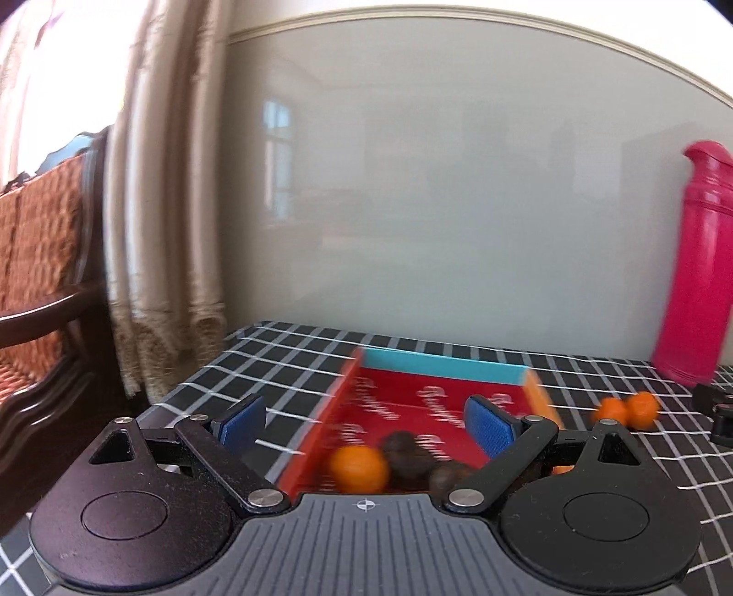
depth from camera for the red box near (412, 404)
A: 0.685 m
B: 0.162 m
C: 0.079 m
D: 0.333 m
D
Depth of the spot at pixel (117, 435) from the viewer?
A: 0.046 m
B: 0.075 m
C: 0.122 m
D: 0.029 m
B
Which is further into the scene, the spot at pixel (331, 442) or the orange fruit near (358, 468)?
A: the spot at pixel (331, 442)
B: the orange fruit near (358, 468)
A
